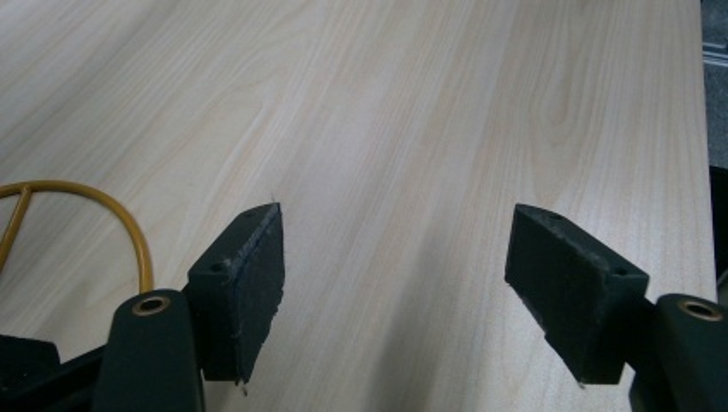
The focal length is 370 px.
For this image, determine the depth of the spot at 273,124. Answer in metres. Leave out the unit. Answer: 0.210
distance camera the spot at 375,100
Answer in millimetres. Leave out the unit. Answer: 214
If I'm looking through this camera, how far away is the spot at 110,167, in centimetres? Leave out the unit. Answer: 20.5
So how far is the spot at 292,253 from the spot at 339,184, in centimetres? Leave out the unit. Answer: 4.2
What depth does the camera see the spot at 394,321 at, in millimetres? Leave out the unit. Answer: 155
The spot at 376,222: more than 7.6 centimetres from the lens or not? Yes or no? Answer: Yes
